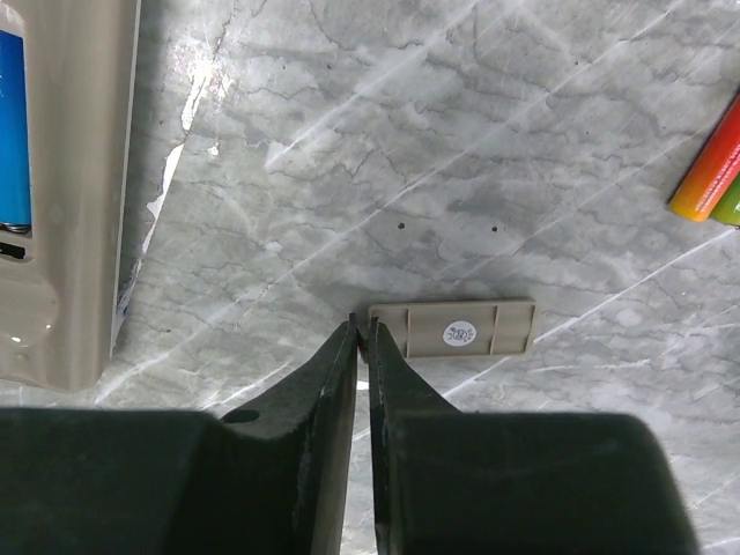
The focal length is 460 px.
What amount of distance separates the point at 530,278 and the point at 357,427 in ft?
0.300

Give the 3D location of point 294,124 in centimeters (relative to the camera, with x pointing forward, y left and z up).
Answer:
(11.5, 2.1, 3.8)

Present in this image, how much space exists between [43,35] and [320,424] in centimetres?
8.7

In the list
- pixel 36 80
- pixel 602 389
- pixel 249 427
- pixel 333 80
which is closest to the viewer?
pixel 249 427

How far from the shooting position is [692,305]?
0.517 ft

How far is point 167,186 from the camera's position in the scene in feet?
0.400

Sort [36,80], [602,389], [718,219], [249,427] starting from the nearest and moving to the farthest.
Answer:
[249,427]
[36,80]
[718,219]
[602,389]

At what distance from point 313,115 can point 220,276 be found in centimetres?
5.8

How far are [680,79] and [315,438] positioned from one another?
4.83 inches

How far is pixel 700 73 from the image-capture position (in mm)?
114

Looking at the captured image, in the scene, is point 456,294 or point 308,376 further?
point 456,294

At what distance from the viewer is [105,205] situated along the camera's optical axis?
108 mm

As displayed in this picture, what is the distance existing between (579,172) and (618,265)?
0.124ft

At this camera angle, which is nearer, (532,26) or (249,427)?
(249,427)

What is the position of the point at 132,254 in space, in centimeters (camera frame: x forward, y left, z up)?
(13.3, 7.2, 0.6)

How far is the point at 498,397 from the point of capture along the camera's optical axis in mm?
178

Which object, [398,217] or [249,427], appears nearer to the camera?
[249,427]

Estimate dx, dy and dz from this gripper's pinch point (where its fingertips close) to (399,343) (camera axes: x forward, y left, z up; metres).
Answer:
(0.006, -0.013, -0.005)

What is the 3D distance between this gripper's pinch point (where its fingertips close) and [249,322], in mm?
37

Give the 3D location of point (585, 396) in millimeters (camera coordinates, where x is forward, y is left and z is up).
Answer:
(181, -83, -48)

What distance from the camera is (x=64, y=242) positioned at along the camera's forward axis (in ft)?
0.352

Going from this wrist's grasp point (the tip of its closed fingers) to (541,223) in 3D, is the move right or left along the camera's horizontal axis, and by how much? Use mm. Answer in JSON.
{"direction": "right", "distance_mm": 54}

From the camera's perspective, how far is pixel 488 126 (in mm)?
118

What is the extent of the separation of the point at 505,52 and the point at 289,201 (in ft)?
0.220

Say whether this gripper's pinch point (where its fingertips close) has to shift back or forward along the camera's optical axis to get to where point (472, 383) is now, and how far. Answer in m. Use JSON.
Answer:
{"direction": "forward", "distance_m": 0.023}

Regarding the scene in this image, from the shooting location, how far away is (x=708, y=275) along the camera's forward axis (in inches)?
5.93

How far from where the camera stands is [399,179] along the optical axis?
0.125 meters
